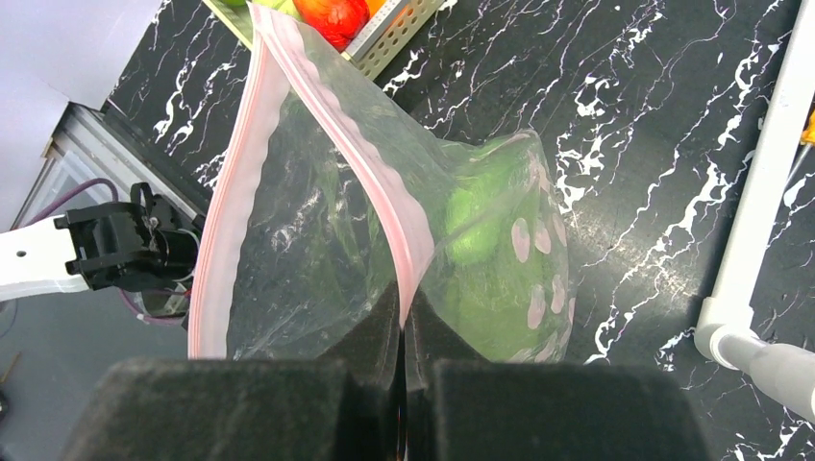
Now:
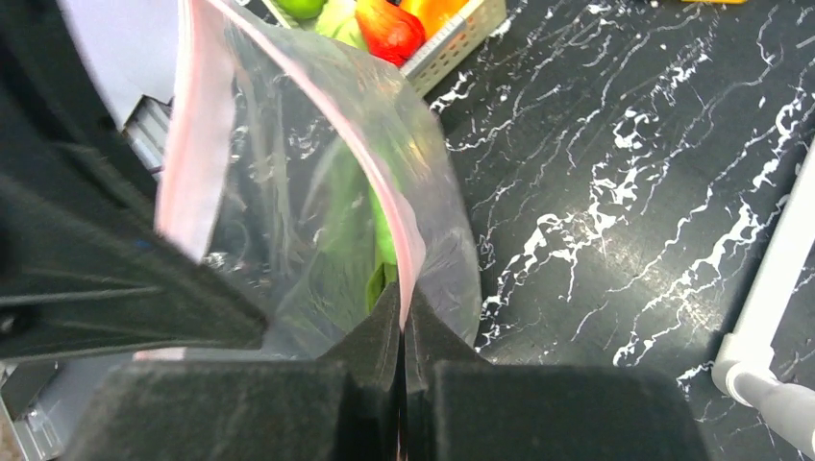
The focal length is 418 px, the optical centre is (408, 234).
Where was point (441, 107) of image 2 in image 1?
[394, 89]
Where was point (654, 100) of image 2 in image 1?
[612, 64]
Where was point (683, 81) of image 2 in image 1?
[640, 42]
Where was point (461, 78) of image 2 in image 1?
[413, 56]
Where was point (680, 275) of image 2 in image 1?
[655, 242]
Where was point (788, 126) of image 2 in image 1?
[747, 80]
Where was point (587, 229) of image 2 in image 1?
[557, 203]
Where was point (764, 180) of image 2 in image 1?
[729, 137]
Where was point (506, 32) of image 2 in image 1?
[456, 4]
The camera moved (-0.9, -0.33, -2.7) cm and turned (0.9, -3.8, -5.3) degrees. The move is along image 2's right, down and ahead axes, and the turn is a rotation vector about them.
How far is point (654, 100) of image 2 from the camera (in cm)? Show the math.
Same point in image 1: (612, 64)
Lens distortion: small
Corrected for the turn = (612, 64) rotated by (-0.9, 3.8, 5.3) degrees = (661, 87)
Disparity in y = 87 - 100 = -13 px
Pixels from centre = 87 - 234 = -147 px
Depth = (focal length * move down - pixels from centre * move ahead) / disparity = (418 * (-0.33) - (-147) * (-2.7)) / (-13) = (-137.94 - 396.9) / (-13) = -534.84 / (-13) = 41.1 cm
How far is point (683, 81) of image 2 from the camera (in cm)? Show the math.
Same point in image 1: (640, 42)
Lens distortion: small
Corrected for the turn = (640, 42) rotated by (-0.9, 3.8, 5.3) degrees = (693, 66)
Disparity in y = 66 - 81 = -15 px
Pixels from centre = 66 - 234 = -168 px
Depth = (focal length * move down - pixels from centre * move ahead) / disparity = (418 * (-0.33) - (-168) * (-2.7)) / (-15) = (-137.94 - 453.6) / (-15) = -591.54 / (-15) = 39.4 cm
